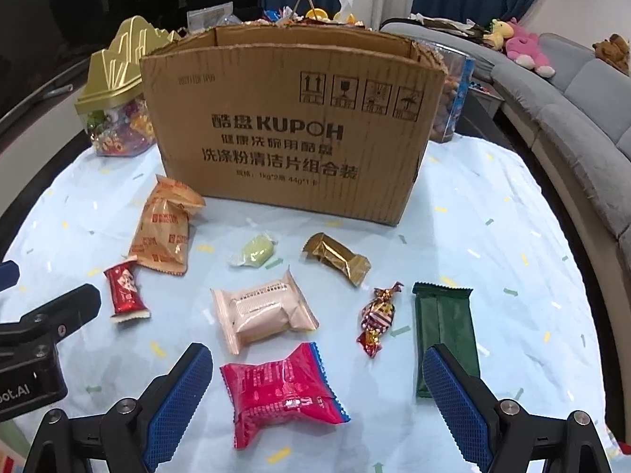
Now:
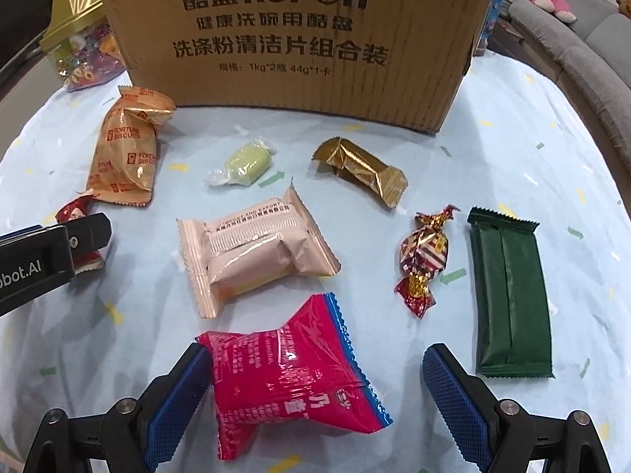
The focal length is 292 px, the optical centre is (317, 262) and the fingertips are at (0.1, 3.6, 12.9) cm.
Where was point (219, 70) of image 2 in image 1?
[236, 174]
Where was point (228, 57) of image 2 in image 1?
[243, 166]
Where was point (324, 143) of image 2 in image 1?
[312, 237]
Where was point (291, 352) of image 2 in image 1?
[290, 373]
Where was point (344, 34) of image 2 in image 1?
[327, 157]
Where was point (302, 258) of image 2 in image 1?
[295, 319]
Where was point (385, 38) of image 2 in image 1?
[355, 160]
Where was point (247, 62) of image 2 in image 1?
[257, 171]
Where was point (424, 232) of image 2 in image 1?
[376, 302]
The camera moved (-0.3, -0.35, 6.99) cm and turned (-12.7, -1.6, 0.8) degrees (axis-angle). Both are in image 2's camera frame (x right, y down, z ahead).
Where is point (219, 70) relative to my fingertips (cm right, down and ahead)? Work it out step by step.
In image 1: (236, 174)
Lens distortion: too large to triangulate
Depth by eye ≈ 15.1 cm
Right of the camera ≈ -6.4 cm
Down from the camera ≈ -12.5 cm
From the fingertips = (right, down, depth) - fingertips = (-6.4, -12.5, 15.1) - (0.1, 3.6, 12.9) = (-6.5, -16.1, 2.2) cm
If I closed now, would that point be between the fingertips? no
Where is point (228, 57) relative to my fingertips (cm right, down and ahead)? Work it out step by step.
In image 1: (243, 166)
Lens distortion: too large to triangulate
Depth by eye ≈ 14.2 cm
Right of the camera ≈ -5.6 cm
Down from the camera ≈ -12.8 cm
From the fingertips = (right, down, depth) - fingertips = (-5.6, -12.8, 14.2) - (0.1, 3.6, 12.9) = (-5.7, -16.4, 1.3) cm
If I closed now, would that point be between the fingertips? no
